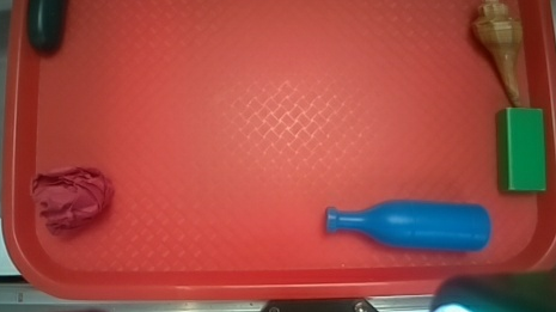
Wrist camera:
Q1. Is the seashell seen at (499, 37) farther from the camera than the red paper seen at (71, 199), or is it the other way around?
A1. the seashell

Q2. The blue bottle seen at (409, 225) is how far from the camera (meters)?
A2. 0.274 meters

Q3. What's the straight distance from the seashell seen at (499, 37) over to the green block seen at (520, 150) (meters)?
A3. 0.087 meters

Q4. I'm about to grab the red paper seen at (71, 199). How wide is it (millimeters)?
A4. 47 millimeters

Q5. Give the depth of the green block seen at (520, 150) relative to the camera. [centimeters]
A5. 28.8 centimeters

